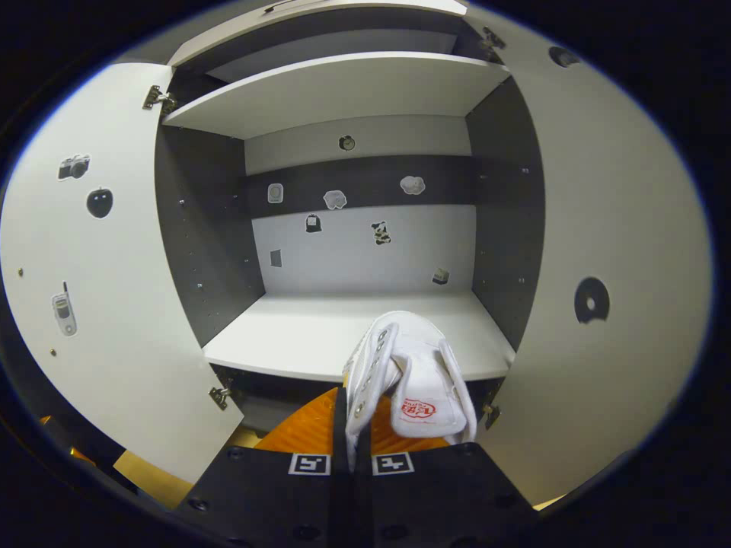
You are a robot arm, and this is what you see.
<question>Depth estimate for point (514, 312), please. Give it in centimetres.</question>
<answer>30.2</answer>
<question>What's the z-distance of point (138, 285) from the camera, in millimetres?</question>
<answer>205</answer>
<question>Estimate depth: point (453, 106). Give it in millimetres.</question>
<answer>338</answer>
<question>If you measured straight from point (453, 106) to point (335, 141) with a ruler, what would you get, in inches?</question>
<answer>10.2</answer>
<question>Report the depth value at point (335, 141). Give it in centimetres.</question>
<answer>44.5</answer>
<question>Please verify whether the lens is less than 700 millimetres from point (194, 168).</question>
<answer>Yes</answer>
